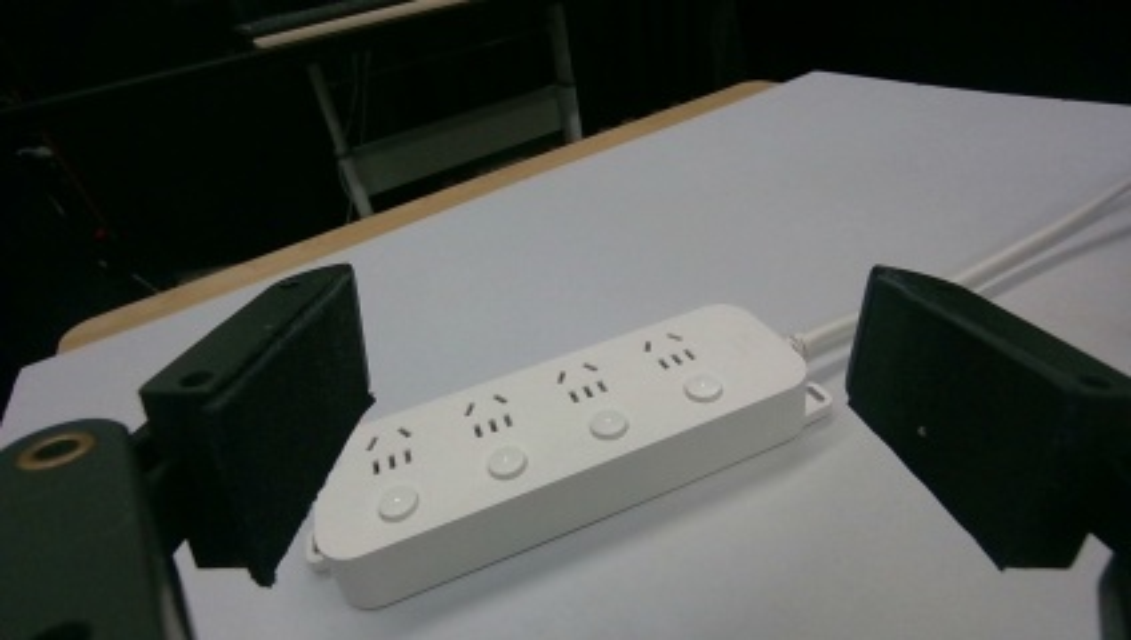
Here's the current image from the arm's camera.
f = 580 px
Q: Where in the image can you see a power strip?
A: [558, 433]
